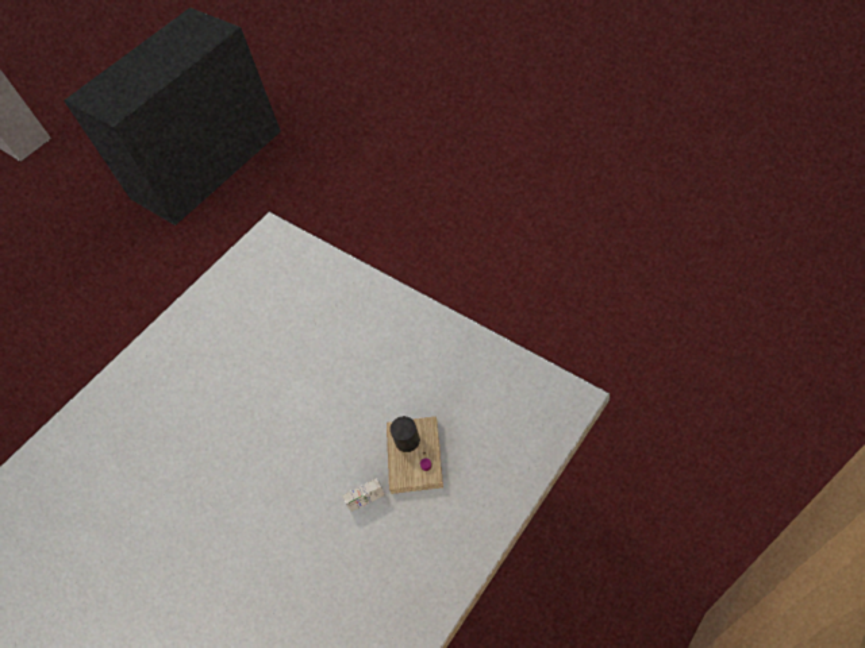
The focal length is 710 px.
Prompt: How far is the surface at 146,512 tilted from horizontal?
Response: 0 deg

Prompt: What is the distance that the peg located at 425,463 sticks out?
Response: 1 centimetre

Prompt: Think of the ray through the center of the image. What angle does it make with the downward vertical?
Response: 34 deg

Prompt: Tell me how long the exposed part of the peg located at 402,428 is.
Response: 4 centimetres

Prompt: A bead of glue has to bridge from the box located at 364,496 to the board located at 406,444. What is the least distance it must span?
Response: 1 centimetre

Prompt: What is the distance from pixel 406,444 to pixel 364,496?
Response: 10 centimetres

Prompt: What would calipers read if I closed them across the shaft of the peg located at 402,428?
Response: 4 centimetres

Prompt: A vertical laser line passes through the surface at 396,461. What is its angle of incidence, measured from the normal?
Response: 0 deg

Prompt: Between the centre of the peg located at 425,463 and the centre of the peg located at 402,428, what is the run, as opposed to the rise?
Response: 5 centimetres

